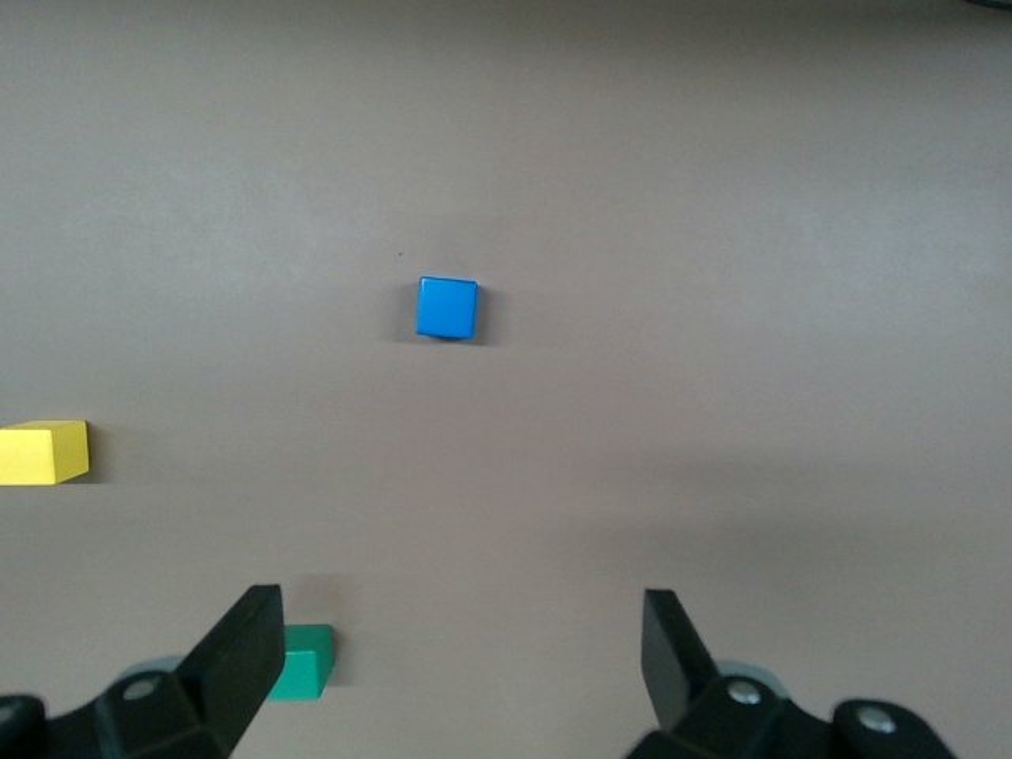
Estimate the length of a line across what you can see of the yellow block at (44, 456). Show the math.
True size ≈ 5.4 cm
Endpoints: (44, 421), (44, 484)
Size in pixels = 484 − 421 = 63 px
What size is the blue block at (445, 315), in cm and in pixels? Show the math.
True size ≈ 5.0 cm
Endpoints: (444, 337), (449, 278)
Size in pixels = √((449 − 444)² + (337 − 278)²) = 59 px
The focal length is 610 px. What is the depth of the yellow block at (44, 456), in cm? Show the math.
Depth = focal length × true size ÷ size in pixels = 610 × 5.4 ÷ 63 = 52.3 cm
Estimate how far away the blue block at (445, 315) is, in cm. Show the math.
Depth = focal length × true size ÷ size in pixels = 610 × 5.0 ÷ 59 = 51.7 cm
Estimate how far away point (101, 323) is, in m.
0.568
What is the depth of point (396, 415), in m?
0.588
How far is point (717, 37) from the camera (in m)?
0.558
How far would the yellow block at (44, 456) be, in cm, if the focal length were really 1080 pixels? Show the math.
Depth = focal length × true size ÷ size in pixels = 1080 × 5.4 ÷ 63 = 92.6 cm
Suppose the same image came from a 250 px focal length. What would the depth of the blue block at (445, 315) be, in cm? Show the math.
Depth = focal length × true size ÷ size in pixels = 250 × 5.0 ÷ 59 = 21.2 cm
